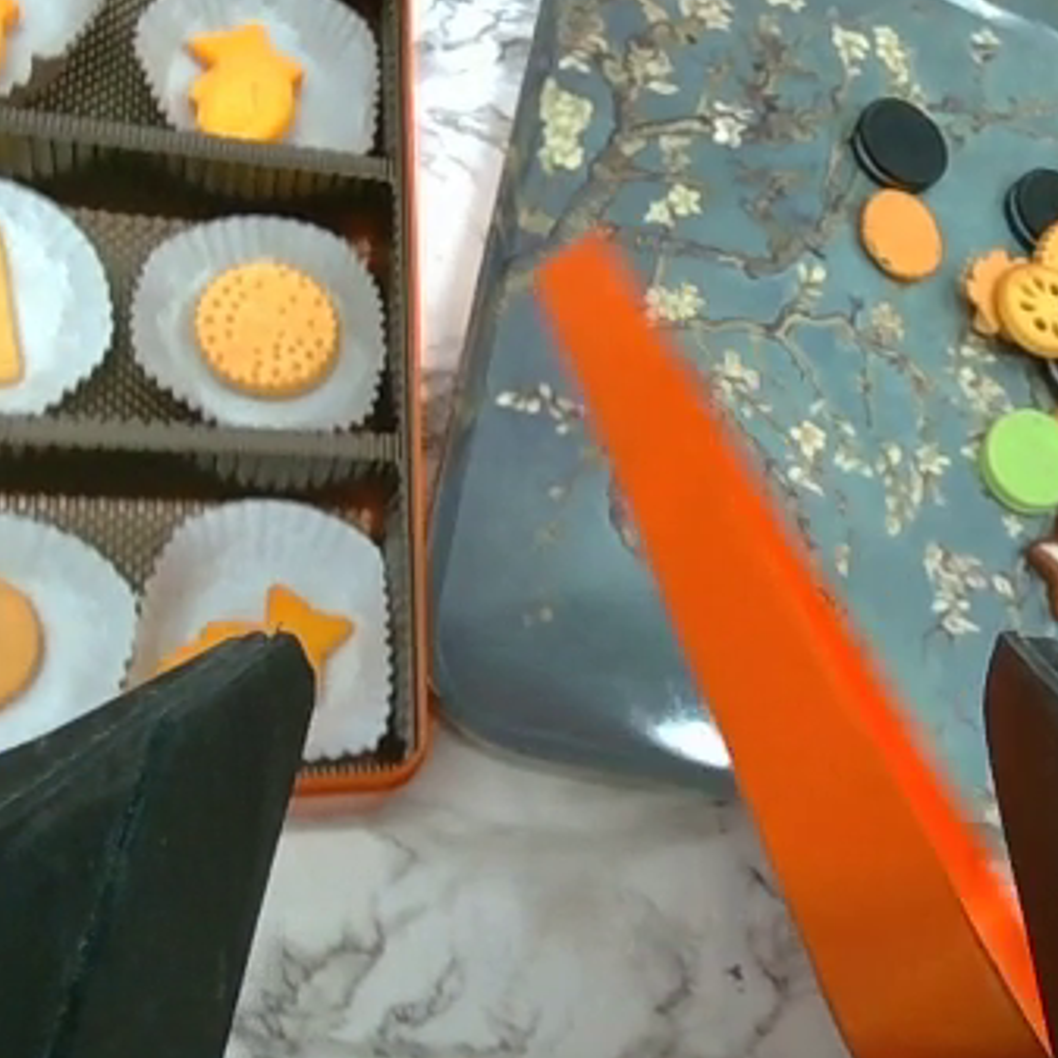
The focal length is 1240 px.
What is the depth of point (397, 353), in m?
0.405
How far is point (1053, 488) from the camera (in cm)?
52.4
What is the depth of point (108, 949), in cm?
10.1
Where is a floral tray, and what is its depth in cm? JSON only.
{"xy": [736, 7], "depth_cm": 56.7}
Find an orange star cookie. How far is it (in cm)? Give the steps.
Pixel: (249, 86)
Edges: (193, 81), (299, 81)
Size in the image = 299 − 193 = 106 px
Actual size ≈ 3.7 cm
Depth = focal length × actual size ÷ size in the image = 1240 × 3.7 ÷ 106 = 43.3 cm
